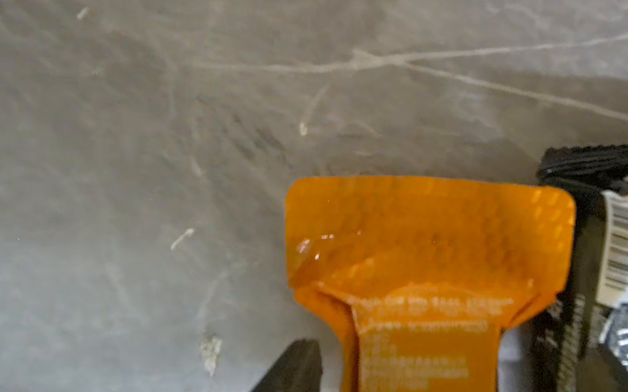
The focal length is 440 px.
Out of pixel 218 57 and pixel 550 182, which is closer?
pixel 550 182

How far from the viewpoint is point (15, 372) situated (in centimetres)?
14.3

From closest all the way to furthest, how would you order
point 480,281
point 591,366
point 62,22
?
point 591,366
point 480,281
point 62,22

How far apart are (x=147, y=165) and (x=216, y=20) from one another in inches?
1.52

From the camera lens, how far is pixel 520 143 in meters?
0.110

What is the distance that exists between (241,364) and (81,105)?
74 millimetres

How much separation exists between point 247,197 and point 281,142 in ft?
0.052

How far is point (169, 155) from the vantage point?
0.417 feet

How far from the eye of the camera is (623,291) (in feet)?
0.305

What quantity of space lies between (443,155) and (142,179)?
0.251 feet

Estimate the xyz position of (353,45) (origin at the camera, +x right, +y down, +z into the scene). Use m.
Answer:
(0.010, -0.037, 0.114)

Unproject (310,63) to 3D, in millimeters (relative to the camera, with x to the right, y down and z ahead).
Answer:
(-1, -32, 117)

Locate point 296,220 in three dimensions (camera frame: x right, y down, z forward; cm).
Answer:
(-0.3, 0.5, 11.3)

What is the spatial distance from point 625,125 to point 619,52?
1.9 centimetres

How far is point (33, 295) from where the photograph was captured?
0.455 feet

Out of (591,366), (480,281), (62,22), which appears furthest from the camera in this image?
(62,22)

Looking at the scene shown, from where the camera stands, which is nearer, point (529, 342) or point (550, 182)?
point (550, 182)

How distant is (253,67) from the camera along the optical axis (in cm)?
12.0

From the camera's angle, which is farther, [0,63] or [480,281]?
[0,63]

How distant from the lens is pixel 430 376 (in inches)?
4.18

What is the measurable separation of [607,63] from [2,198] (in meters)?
0.158

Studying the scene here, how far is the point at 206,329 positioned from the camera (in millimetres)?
133

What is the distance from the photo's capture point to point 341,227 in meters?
0.112
